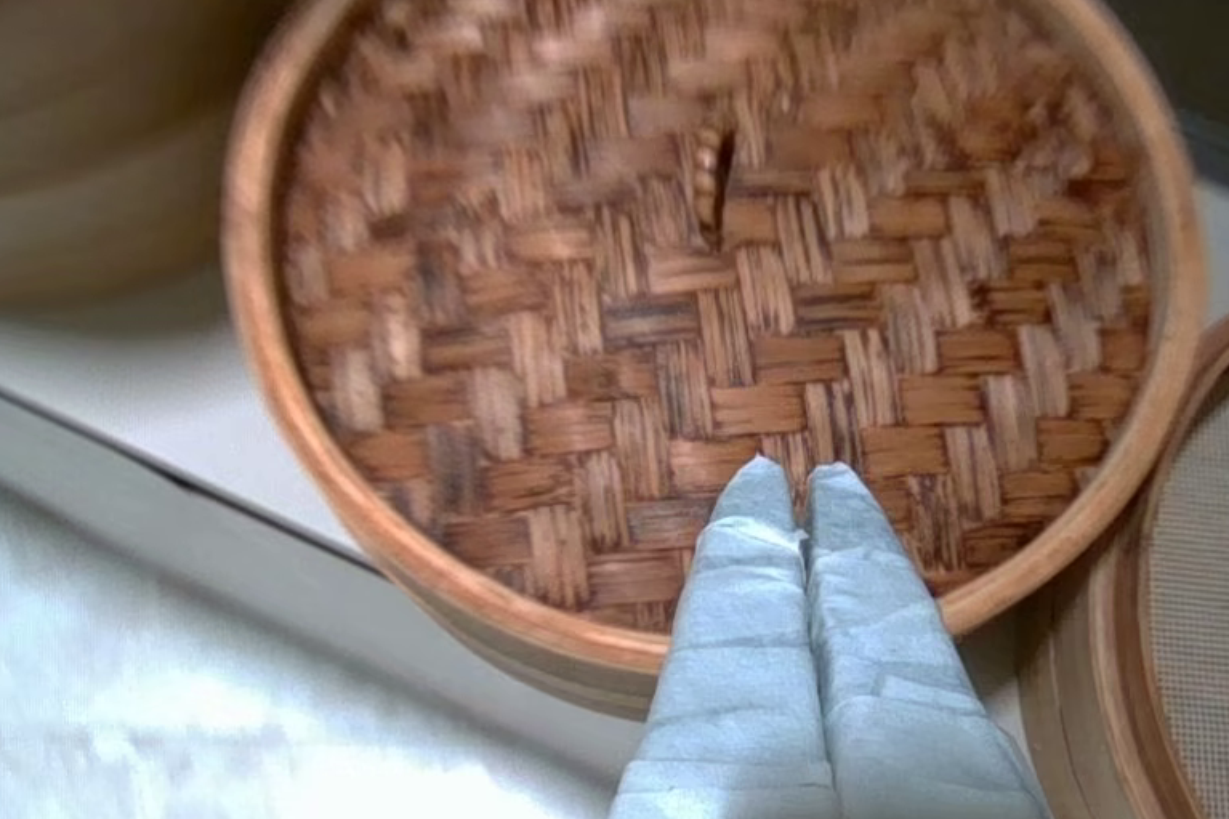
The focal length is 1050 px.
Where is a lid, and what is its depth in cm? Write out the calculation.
Pixel: (705, 276)
Edges: (241, 334), (1199, 334)
Size in the image = 1199 - 241 = 958 px
Physical size ≈ 25.2 cm
Distance = focal length × physical size / size in the image = 1050 × 25.2 / 958 = 27.6 cm
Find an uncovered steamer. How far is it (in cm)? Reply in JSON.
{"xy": [1088, 787], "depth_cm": 30.1}
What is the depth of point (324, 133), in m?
0.302
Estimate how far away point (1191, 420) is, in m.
0.342
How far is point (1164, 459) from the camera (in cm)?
30.1
